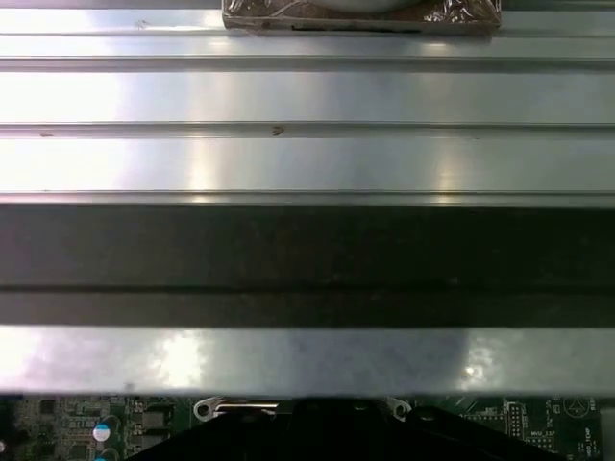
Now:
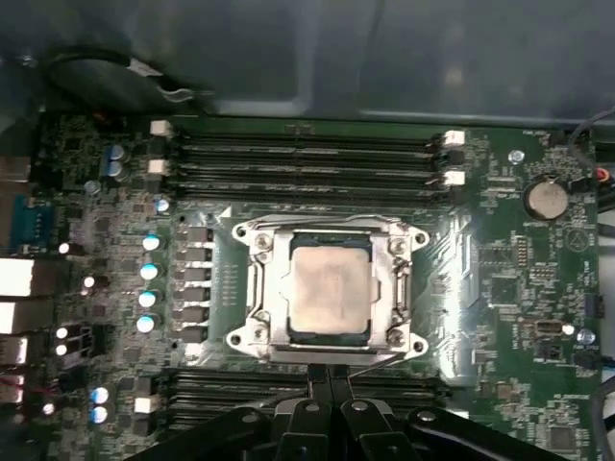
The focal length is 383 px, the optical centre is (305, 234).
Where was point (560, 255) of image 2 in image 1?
[558, 423]
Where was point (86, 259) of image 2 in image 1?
[30, 446]
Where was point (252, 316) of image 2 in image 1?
out of view
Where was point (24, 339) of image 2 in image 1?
out of view
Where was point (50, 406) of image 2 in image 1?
out of view
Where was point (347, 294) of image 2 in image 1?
out of view
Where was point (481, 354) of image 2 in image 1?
out of view
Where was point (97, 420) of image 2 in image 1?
out of view
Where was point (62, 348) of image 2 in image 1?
out of view
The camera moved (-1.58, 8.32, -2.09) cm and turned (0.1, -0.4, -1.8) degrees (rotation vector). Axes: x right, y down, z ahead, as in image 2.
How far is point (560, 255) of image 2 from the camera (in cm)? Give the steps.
Same point in image 1: (558, 423)
Lens distortion: small
Corrected for the turn = (558, 423) rotated by (-0.1, 0.4, 1.8) degrees = (556, 433)
Parallax in y = 433 - 255 = 178 px
Pixels from centre = 433 - 234 = 199 px
Depth = (focal length · move down - pixels from centre · move ahead) / parallax = (383 · 8.32 - 199 · (-2.09)) / 178 = (3186.56 - (-415.91)) / 178 = 3602.47 / 178 = 20.2 cm
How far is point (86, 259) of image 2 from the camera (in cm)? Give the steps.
Same point in image 1: (30, 446)
Lens distortion: small
Corrected for the turn = (30, 446) rotated by (-0.1, 0.4, 1.8) degrees = (27, 437)
Parallax in y = 437 - 259 = 178 px
Pixels from centre = 437 - 234 = 203 px
Depth = (focal length · move down - pixels from centre · move ahead) / parallax = (383 · 8.32 - 203 · (-2.09)) / 178 = (3186.56 - (-424.27)) / 178 = 3610.83 / 178 = 20.3 cm
